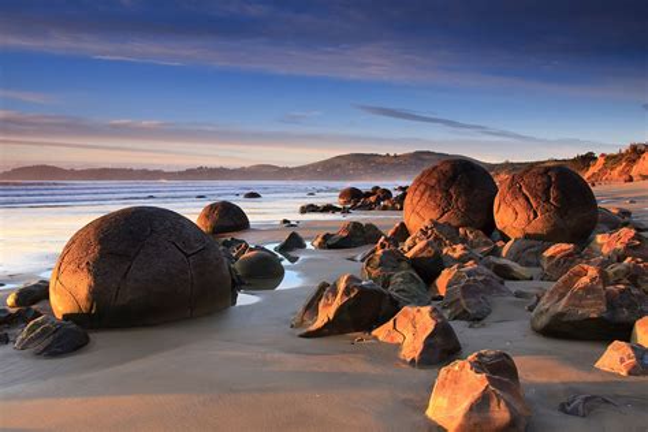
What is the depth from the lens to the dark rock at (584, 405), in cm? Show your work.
Edge pixels: (558, 405), (617, 405)
True size across the view ≈ 28.3 cm
Size in pixels = 617 − 558 = 59 px
Focal length ≈ 600 px
Depth = focal length × true size / size in pixels = 600 × 28.3 / 59 = 287.8 cm
